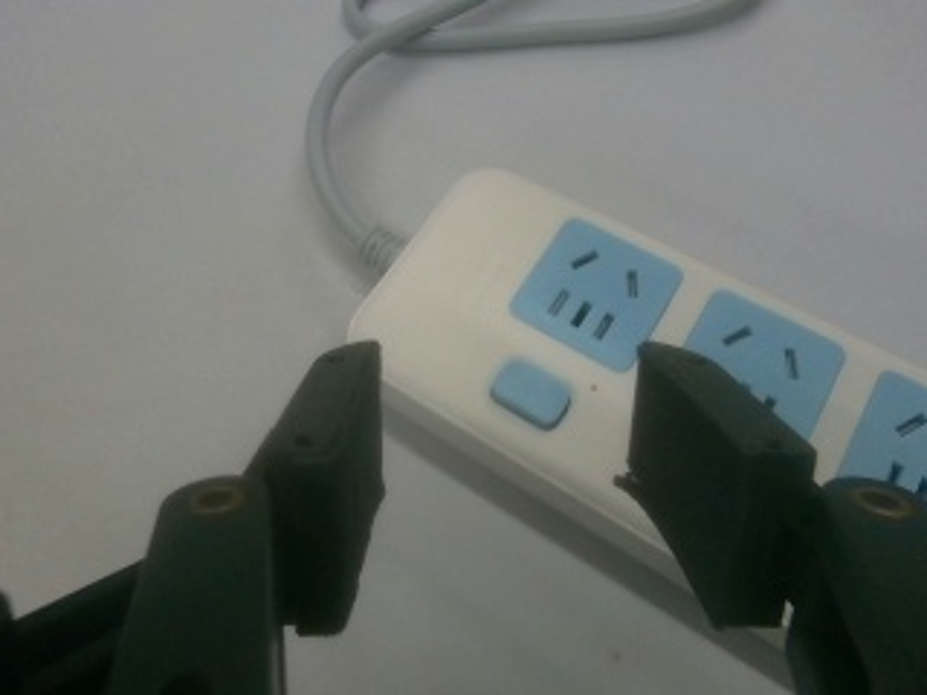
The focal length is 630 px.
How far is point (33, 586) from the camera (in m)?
0.17
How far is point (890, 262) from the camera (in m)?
0.19
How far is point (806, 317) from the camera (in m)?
0.15
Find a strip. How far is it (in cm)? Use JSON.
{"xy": [769, 346], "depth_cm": 15.1}
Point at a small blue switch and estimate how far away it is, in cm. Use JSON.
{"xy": [528, 395], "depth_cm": 14.9}
